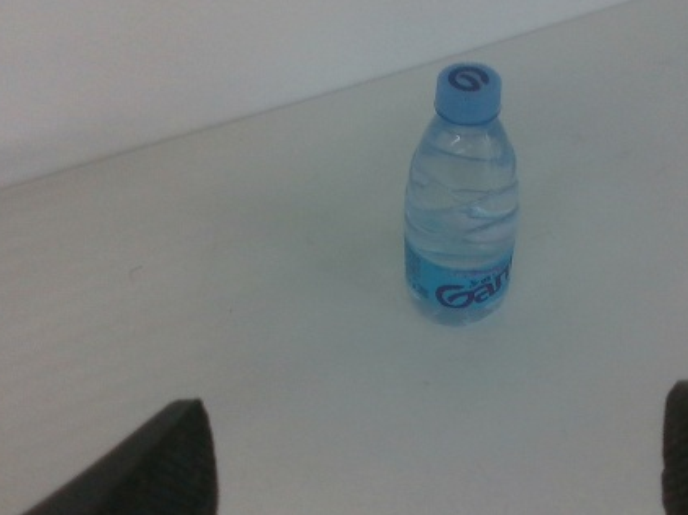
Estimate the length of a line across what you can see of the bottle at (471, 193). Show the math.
Actual size ≈ 6.0 cm
Edge pixels: (406, 193), (517, 193)
Apparent size = 517 − 406 = 111 px
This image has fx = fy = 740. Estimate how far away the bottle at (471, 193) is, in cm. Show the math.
Distance = focal length × actual size / apparent size = 740 × 6.0 / 111 = 40.0 cm
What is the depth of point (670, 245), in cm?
49.9
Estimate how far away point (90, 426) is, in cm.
41.5
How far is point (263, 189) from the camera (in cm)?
54.4
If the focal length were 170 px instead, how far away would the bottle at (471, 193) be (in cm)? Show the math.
Distance = focal length × actual size / apparent size = 170 × 6.0 / 111 = 9.2 cm
